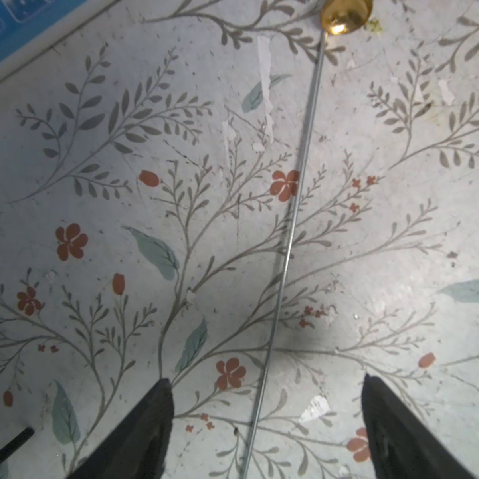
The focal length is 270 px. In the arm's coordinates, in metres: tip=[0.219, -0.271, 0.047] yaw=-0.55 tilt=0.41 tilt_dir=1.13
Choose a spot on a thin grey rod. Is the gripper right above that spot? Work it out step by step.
Thin grey rod: at (324, 37)
Spot straight below the gripper: (268, 350)
Gap right in the image: about 0.024 m
Gap up in the image: about 0.130 m
Image right, in the arm's axes = (cos(yaw), sin(yaw)) = (cos(-0.55), sin(-0.55)) = (0.853, -0.523)
Image up, in the arm's axes = (-sin(yaw), cos(yaw)) = (0.523, 0.853)
Move = gap right * image right + gap up * image up = 0.024 * (0.853, -0.523) + 0.130 * (0.523, 0.853) = (0.088, 0.098) m
Goal = tip + move = (0.219, -0.271) + (0.088, 0.098) = (0.307, -0.173) m
Length of the move = sqrt(0.088^2 + 0.098^2) = 0.132 m
Lined up (within 0.02 m)? 0.132 >= 0.02, so no
